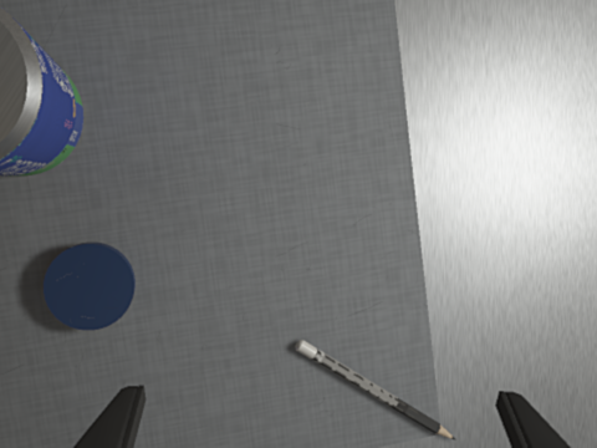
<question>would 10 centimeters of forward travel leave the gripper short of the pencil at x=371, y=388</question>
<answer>Yes.</answer>
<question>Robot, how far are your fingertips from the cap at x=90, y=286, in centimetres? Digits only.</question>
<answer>22.9</answer>
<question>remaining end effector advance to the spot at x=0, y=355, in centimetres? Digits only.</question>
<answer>15.7</answer>
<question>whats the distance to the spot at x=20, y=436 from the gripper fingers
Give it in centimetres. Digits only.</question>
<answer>27.3</answer>
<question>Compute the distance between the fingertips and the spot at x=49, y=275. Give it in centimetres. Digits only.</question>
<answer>23.6</answer>
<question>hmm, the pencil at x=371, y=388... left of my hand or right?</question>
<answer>right</answer>
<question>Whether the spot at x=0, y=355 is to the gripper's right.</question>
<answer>No.</answer>
